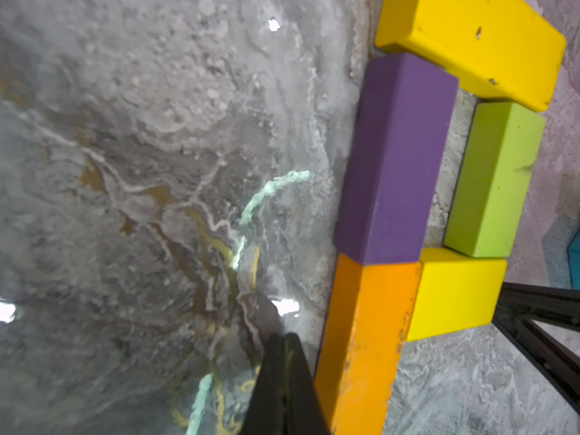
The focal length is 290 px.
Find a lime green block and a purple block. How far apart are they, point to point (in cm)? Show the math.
Lime green block: pixel (506, 128), depth ≈ 11.3 cm
Purple block: pixel (410, 91), depth ≈ 8.5 cm
Gap in the image plane ≈ 5.1 cm
Depth gap = 11.3 − 8.5 = 2.8 cm
Total distance = √(gap in the image plane² + depth gap²) = √(5.1² + 2.8²) = 5.8 cm
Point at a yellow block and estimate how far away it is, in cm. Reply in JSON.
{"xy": [455, 17], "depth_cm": 8.7}
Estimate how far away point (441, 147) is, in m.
0.097
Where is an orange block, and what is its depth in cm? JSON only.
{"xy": [373, 291], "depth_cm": 9.6}
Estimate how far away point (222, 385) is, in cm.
9.2
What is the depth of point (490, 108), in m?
0.118
